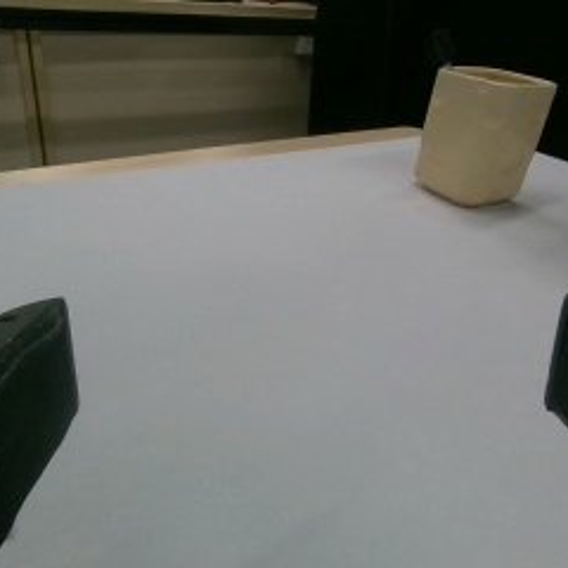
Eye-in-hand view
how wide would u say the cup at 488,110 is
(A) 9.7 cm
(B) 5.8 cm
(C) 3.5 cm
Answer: (A) 9.7 cm
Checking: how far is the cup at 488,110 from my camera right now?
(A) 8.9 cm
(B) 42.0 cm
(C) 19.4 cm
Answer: (B) 42.0 cm
